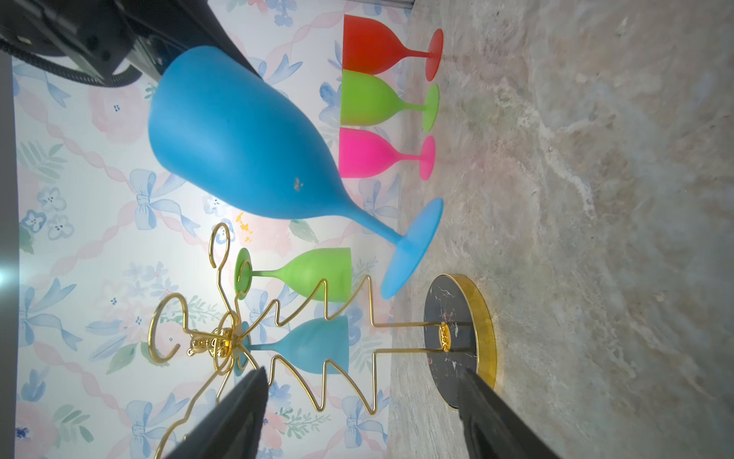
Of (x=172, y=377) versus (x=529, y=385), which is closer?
(x=529, y=385)

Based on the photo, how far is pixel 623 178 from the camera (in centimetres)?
15.8

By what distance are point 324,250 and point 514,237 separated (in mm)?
258

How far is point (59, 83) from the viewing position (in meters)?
0.616

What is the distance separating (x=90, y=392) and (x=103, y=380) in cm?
4.4

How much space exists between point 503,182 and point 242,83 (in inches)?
9.83

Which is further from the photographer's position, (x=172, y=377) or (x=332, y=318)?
(x=172, y=377)

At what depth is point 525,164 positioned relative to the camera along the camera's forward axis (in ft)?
0.780

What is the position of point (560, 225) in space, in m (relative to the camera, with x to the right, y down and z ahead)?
(0.155, -0.008, 0.199)

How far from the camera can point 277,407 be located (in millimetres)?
705

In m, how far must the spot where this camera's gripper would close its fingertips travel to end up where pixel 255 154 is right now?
0.121

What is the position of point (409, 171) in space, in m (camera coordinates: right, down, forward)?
(0.111, -0.138, 0.594)

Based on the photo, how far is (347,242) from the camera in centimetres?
70.5

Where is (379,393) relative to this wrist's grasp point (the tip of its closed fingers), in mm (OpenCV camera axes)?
(53, 365, 634)

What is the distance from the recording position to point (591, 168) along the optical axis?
177 millimetres

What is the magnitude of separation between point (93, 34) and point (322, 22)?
0.672 metres

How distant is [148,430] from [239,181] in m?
0.885

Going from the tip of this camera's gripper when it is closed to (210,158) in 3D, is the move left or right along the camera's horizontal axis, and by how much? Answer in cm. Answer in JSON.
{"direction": "left", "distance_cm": 8.4}

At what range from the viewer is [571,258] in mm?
189

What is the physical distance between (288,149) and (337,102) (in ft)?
1.988

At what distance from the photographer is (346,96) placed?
420mm

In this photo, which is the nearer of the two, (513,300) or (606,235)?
(606,235)

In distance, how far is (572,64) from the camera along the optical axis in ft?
0.640

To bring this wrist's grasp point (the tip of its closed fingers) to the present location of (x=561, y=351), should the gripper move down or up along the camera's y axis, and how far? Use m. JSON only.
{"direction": "down", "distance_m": 0.031}

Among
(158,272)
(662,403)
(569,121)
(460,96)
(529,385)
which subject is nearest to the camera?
(662,403)

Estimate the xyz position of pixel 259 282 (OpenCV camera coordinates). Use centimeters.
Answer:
(-27.4, 11.7, 68.9)

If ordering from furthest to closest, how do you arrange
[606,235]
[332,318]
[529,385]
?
[332,318], [529,385], [606,235]
